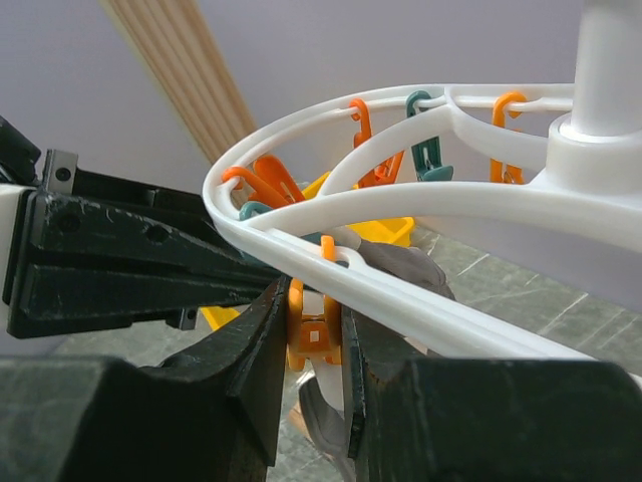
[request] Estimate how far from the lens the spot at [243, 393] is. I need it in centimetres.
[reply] 7.3 centimetres
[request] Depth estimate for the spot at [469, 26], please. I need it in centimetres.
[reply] 41.9 centimetres
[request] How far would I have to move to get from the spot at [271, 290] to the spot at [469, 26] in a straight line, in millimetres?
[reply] 416 millimetres
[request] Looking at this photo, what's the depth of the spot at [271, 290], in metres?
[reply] 0.129 metres
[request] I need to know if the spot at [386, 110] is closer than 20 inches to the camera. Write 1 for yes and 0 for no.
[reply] 1
